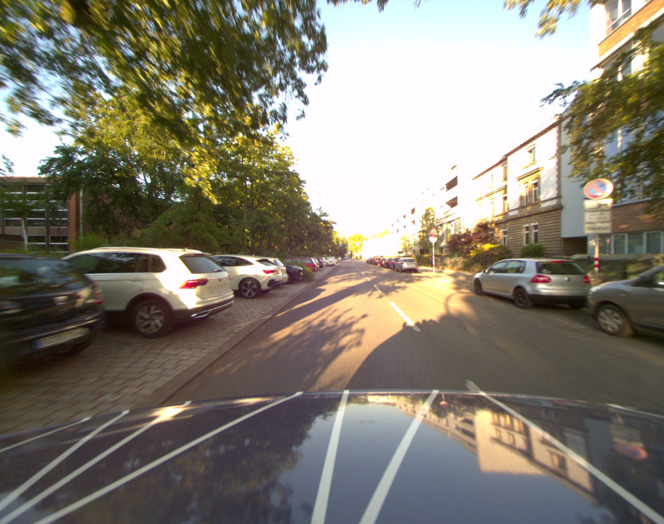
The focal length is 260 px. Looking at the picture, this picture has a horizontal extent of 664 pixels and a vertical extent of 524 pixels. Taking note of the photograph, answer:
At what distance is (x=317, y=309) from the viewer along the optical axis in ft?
28.0

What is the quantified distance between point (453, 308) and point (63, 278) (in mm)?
8624

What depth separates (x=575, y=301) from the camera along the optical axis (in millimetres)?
6475

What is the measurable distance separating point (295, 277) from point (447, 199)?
33.3m

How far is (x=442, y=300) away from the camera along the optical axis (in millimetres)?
9523

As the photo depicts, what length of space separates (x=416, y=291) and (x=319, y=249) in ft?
175

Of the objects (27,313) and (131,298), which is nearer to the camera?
(27,313)

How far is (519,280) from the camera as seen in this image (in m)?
7.42

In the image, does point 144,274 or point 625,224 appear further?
point 625,224

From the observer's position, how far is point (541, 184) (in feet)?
70.2

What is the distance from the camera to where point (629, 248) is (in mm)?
13455

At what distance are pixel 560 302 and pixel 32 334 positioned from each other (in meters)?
9.91

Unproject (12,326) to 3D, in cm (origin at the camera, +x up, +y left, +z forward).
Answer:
(-67, 330, 296)

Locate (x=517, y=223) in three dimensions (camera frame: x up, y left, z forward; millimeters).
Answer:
(3813, -18264, 24710)

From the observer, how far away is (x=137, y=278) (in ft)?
16.6

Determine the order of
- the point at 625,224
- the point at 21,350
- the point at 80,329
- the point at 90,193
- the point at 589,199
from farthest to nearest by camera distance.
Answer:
the point at 90,193 > the point at 625,224 > the point at 589,199 > the point at 80,329 > the point at 21,350

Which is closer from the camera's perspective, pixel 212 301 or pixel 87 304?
pixel 87 304

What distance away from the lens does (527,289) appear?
278 inches

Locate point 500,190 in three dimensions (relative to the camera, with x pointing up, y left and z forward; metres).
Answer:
(7.97, -18.91, 28.17)

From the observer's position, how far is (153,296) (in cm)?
484

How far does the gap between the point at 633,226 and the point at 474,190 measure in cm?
2290

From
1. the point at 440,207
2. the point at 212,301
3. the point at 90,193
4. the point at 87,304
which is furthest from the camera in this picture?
the point at 440,207

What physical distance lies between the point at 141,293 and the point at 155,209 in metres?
22.7
